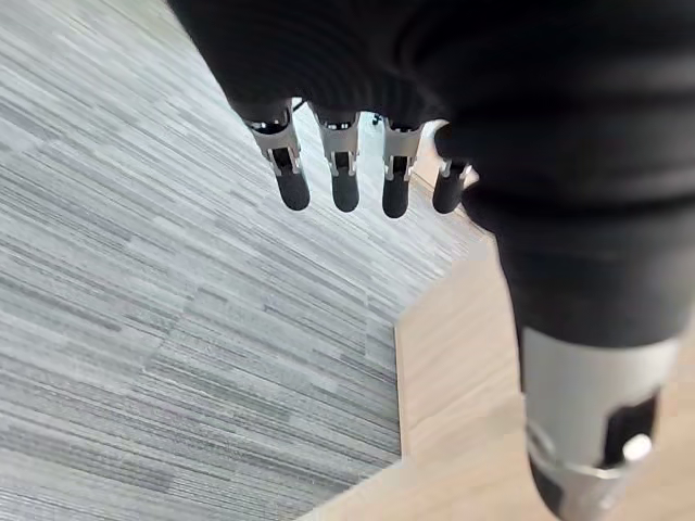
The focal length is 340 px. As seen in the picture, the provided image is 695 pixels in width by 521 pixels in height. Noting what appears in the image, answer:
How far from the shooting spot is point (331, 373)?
31.48 inches

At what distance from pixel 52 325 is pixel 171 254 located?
10.62 inches

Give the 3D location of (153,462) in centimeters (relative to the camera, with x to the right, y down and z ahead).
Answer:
(-29.5, 26.8, 50.0)

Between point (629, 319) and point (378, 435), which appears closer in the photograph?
point (629, 319)

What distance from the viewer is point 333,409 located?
74.3 centimetres

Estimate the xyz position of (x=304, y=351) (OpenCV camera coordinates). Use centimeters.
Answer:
(-11.9, 16.8, 79.9)

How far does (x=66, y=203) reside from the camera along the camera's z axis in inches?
26.59

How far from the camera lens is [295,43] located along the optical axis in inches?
2.57

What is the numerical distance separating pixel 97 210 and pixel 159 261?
0.161 m

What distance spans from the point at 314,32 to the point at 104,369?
2.068 feet

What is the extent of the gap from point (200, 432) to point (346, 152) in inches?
22.21

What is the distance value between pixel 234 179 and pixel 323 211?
31.0 cm

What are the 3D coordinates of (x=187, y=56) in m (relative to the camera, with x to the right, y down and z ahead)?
(-0.645, -0.858, 1.310)

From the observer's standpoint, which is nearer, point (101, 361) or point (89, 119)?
point (101, 361)

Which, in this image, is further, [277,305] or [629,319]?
[277,305]

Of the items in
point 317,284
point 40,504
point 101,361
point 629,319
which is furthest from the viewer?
point 317,284

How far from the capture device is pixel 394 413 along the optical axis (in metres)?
0.831

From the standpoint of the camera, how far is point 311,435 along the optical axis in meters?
0.675

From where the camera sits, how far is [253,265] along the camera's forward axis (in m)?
0.879

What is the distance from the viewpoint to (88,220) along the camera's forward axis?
68.2cm

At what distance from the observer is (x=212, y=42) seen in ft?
0.226

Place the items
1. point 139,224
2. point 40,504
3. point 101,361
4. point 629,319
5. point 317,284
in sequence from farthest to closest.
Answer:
point 317,284, point 139,224, point 101,361, point 40,504, point 629,319

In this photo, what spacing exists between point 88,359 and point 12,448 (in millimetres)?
142
